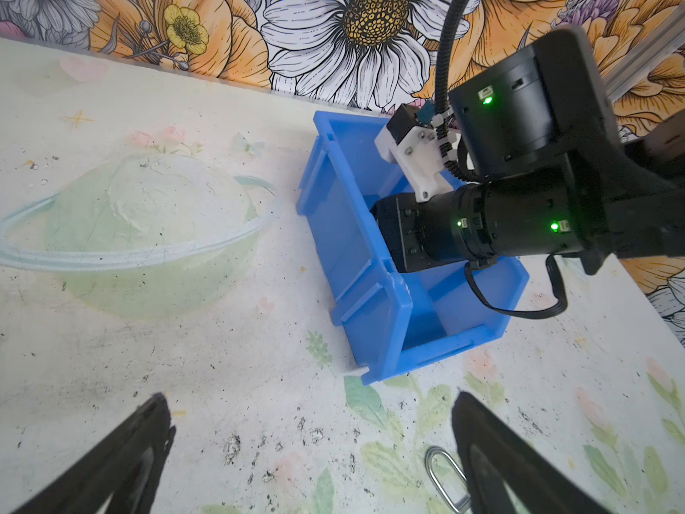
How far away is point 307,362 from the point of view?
278 millimetres

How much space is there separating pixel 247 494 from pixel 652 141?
0.326 metres

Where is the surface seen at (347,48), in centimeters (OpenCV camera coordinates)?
(0.7, -32.9, 48.1)

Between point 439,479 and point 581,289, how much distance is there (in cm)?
41.1

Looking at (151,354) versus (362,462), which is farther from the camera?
(362,462)

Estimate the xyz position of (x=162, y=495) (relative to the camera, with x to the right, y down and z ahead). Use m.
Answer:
(-0.126, 0.155, 0.193)

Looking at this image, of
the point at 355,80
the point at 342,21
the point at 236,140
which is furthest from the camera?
the point at 355,80

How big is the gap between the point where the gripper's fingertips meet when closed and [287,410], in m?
0.178

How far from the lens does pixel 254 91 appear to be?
454mm

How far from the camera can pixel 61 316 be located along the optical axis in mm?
214

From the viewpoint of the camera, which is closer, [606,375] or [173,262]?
[173,262]

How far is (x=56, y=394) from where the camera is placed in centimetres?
19.2

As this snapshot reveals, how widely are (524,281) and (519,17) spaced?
1.580 ft

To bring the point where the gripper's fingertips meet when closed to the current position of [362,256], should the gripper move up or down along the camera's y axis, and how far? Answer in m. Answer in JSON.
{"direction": "up", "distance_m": 0.049}

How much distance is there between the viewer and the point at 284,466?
231 millimetres

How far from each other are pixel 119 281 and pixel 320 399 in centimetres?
20.9

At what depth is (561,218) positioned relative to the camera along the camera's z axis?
184 mm

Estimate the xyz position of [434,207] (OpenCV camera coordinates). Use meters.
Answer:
(0.075, -0.039, 0.249)

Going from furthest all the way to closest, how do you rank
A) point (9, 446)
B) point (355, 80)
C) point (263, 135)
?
point (355, 80) → point (263, 135) → point (9, 446)

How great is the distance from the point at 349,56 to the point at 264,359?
47.9 centimetres

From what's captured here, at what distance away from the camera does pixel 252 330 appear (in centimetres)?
27.1

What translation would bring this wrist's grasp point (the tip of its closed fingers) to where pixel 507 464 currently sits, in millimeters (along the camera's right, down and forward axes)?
(51, 0, -17)

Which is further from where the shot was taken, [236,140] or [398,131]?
[236,140]

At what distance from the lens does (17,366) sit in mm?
190

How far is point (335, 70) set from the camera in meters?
0.505

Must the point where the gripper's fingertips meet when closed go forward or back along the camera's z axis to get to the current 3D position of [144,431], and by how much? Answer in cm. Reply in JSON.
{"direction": "back", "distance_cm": 2.0}

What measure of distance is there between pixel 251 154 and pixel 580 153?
1.118ft
